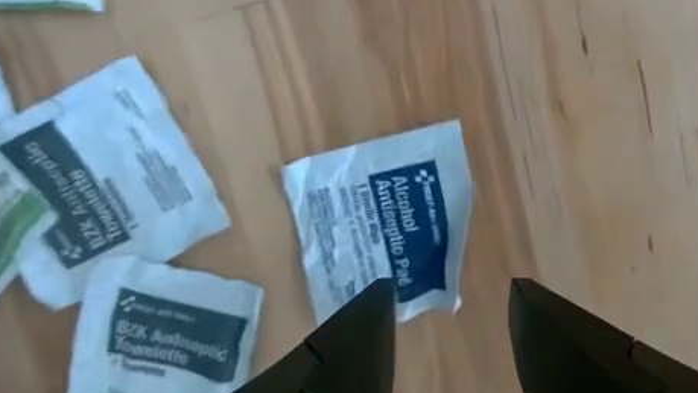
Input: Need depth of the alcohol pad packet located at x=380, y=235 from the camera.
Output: roughly 0.138 m
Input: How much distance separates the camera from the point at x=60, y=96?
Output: roughly 0.142 m
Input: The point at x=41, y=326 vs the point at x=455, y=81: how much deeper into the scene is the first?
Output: roughly 0.024 m
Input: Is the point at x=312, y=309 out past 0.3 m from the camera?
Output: no
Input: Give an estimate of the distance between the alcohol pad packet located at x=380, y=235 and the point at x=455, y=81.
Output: roughly 0.046 m
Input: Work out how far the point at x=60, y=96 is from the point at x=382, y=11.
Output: roughly 0.088 m
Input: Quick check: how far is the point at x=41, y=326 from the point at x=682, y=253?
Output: roughly 0.187 m
